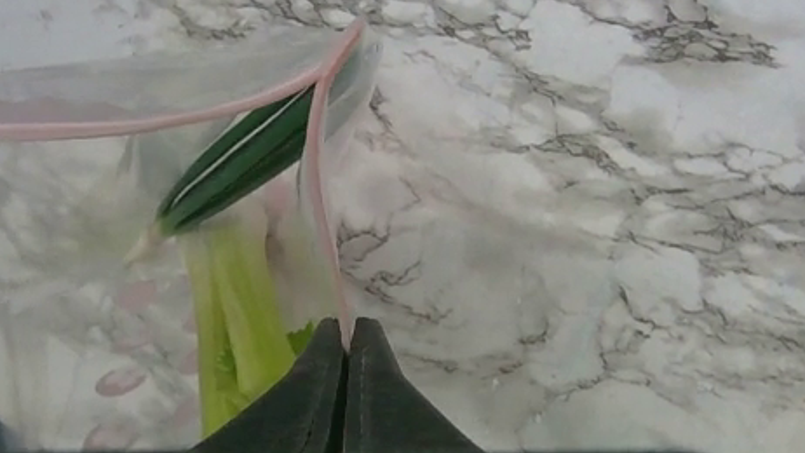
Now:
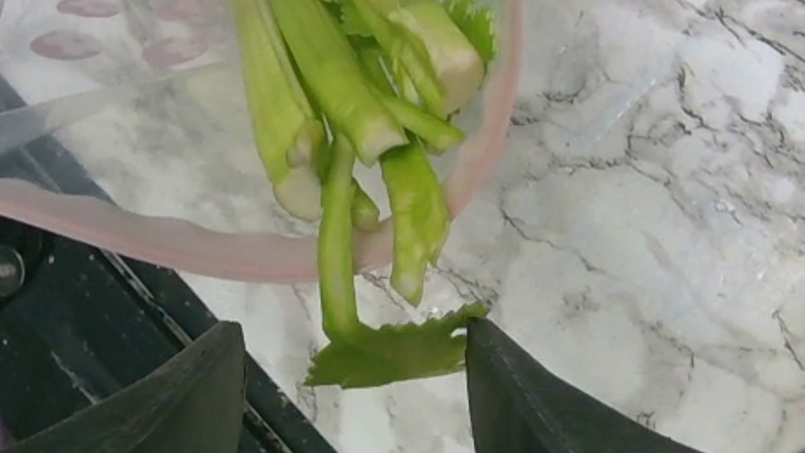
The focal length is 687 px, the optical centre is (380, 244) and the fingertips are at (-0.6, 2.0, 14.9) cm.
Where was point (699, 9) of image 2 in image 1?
[613, 237]
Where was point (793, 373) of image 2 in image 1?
out of view
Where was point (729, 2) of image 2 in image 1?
[633, 225]
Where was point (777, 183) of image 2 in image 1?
[737, 355]
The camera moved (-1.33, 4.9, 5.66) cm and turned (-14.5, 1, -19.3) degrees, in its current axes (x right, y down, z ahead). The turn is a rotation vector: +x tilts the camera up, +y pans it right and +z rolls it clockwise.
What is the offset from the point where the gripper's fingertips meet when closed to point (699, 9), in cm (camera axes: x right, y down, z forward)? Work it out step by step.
Match in image 1: (613, 237)
Lens distortion: small
Corrected for the turn = (613, 237) rotated by (14.5, -1, 19.3) degrees = (623, 141)
Shift in y = 141 - 9 = 132 px
Pixels from centre = 141 - 244 = -103 px
Depth = (focal length * move down - pixels from centre * move ahead) / shift = (687 * 4.9 - (-103) * 5.66) / 132 = (3366.3 - (-582.98)) / 132 = 3949.28 / 132 = 29.9 cm
Right of the camera = (x - centre x) * depth / focal length = (699 - 380) * 29.9 / 687 = 13.9 cm
Down from the camera = (y - centre y) * depth / focal length = (9 - 244) * 29.9 / 687 = -10.2 cm
Offset = (right, down, depth) - fingertips = (13.9, -10.2, 29.9) - (-0.6, 2.0, 14.9) = (14.5, -12.2, 15.0) cm
Between the fingers? no
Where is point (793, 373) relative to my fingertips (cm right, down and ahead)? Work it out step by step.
Match in image 1: out of view, so can't triangulate
Depth by eye: about 28.7 cm
Right of the camera: about 17.5 cm
Down from the camera: about 5.5 cm
Offset = (right, down, depth) - fingertips = (17.5, 5.5, 28.7) - (-0.6, 2.0, 14.9) = (18.1, 3.5, 13.8) cm
Between the fingers? no
